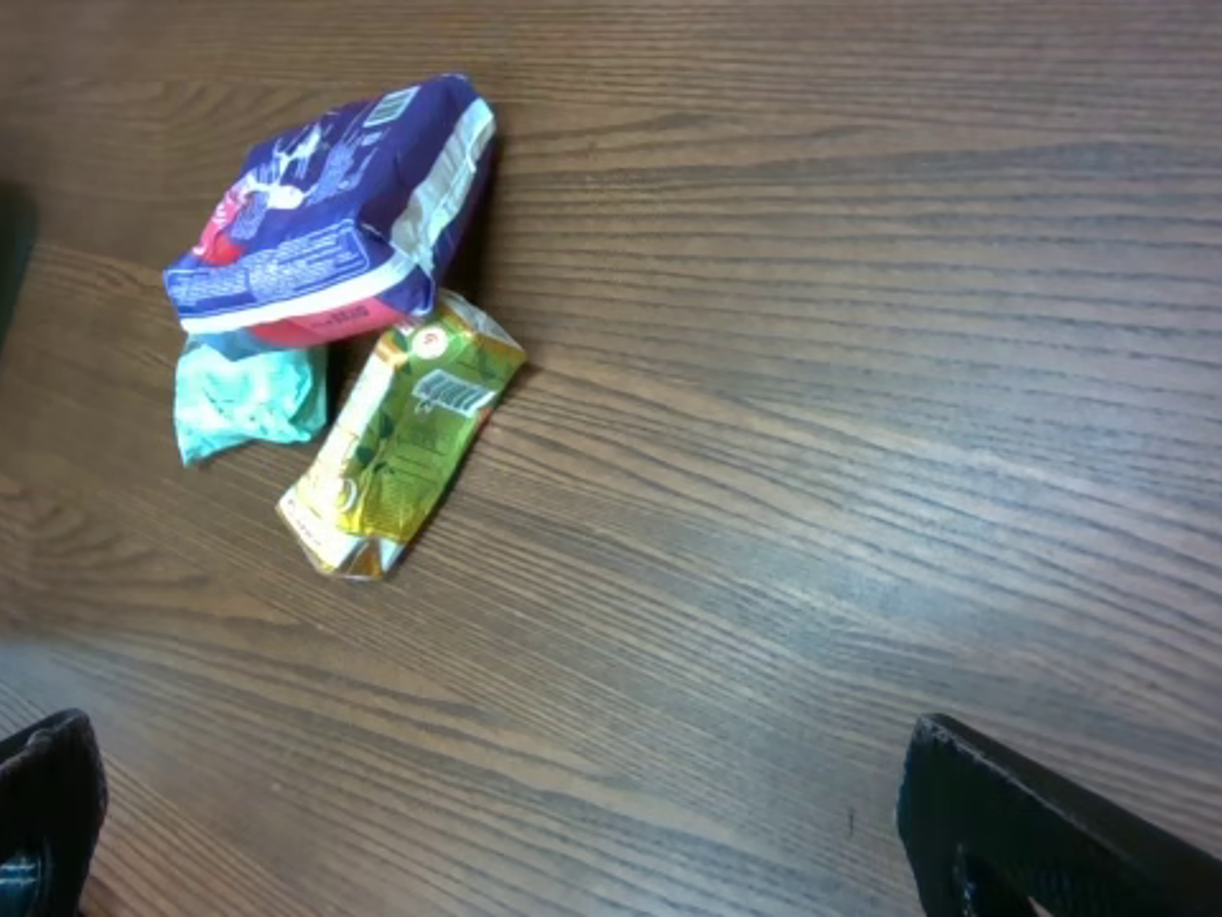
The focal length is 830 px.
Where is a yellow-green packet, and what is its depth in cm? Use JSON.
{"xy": [360, 500], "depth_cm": 36.4}
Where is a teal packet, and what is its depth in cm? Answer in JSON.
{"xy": [253, 396], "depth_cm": 42.8}
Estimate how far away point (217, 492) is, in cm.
47.0
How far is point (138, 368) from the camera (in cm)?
51.8
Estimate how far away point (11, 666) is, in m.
0.53
